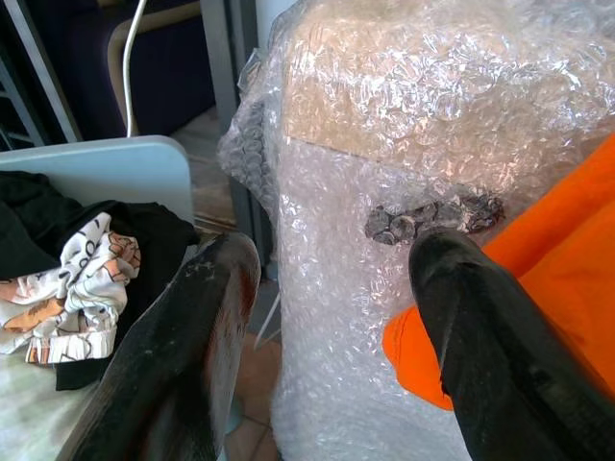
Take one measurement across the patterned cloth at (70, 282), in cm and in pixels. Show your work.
True span: about 9.6 cm
Edges: (70, 239), (70, 360)
Apparent span = 360 - 239 = 121 px
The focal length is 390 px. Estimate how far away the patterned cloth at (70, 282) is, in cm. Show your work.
Distance = focal length * true span / apparent span = 390 * 9.6 / 121 = 30.9 cm
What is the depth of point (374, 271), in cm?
18.6
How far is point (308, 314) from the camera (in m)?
0.233
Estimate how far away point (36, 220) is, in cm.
33.0
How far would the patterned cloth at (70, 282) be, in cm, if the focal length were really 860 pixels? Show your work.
Distance = focal length * true span / apparent span = 860 * 9.6 / 121 = 68.2 cm
